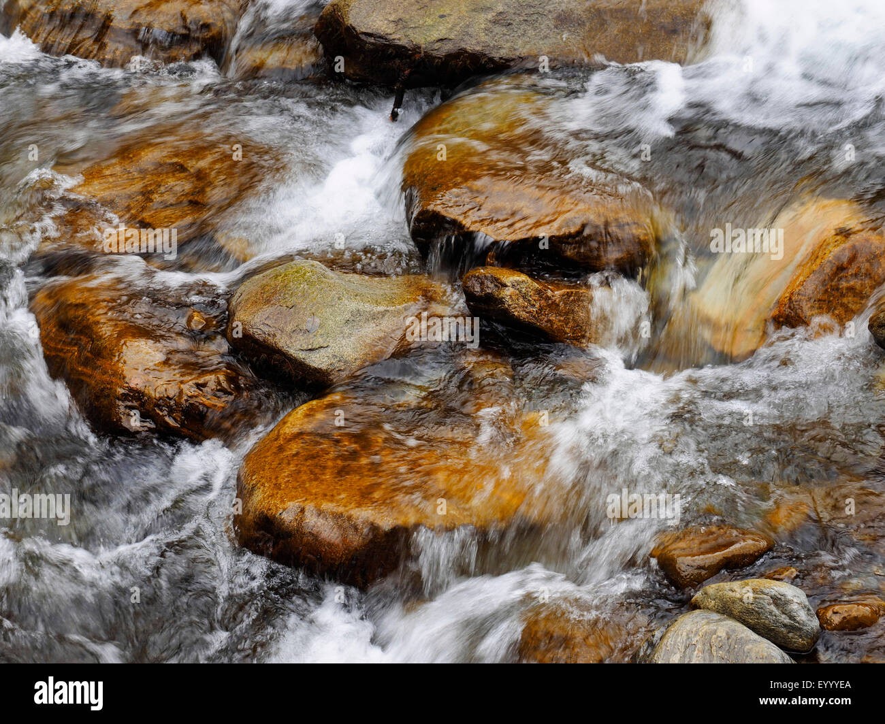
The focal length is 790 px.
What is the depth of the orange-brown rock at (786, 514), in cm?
501.6
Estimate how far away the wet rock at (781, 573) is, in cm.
459.8
